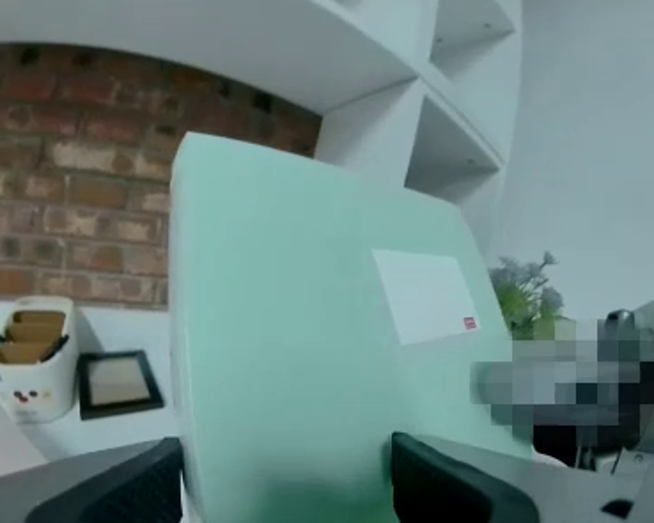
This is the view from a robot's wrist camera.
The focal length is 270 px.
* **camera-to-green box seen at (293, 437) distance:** 7 centimeters.
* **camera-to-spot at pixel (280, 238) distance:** 10 centimeters.
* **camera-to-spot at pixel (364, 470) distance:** 7 centimeters.
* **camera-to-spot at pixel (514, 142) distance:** 48 centimeters.
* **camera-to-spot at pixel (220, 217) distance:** 9 centimeters.
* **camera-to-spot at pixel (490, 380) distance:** 12 centimeters.
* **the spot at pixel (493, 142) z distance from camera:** 45 centimeters.
